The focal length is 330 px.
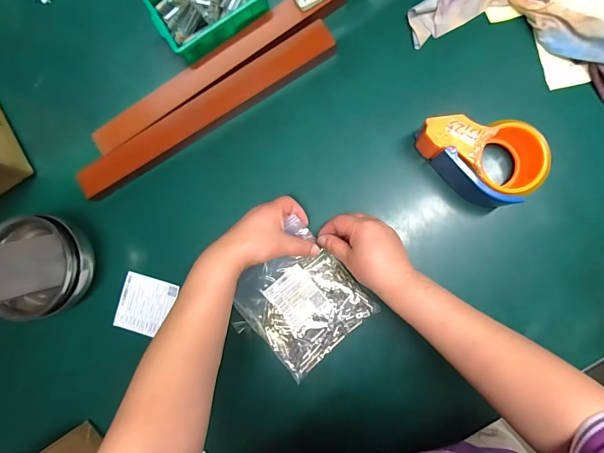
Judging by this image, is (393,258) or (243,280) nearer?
(393,258)

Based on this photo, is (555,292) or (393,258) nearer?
(393,258)

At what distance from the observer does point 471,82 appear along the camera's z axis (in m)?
0.433

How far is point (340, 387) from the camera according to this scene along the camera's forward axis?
431 millimetres

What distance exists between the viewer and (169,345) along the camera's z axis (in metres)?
0.286

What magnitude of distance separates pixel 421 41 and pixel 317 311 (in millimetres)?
381

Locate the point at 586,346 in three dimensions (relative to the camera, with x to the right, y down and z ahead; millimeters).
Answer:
(344, 145, 397)

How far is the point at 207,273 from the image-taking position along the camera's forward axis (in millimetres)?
321

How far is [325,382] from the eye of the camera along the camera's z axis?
0.431 m

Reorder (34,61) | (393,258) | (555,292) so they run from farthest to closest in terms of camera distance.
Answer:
(34,61)
(555,292)
(393,258)

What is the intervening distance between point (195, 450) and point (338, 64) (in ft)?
1.549

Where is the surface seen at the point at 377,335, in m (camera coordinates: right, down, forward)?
(0.099, 0.142, 0.428)

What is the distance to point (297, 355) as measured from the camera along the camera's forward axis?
42.7 centimetres

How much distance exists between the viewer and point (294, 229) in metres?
0.411

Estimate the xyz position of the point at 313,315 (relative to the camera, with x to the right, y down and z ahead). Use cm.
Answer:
(1.5, 11.4, 42.0)

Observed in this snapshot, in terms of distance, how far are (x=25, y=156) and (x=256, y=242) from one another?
0.402 m

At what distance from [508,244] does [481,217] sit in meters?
0.047

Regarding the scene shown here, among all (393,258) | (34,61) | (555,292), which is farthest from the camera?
(34,61)

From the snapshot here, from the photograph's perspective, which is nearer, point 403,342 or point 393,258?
point 393,258

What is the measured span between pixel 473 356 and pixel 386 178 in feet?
0.801

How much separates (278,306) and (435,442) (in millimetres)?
259

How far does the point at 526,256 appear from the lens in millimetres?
416

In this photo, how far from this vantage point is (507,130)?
37.4 centimetres
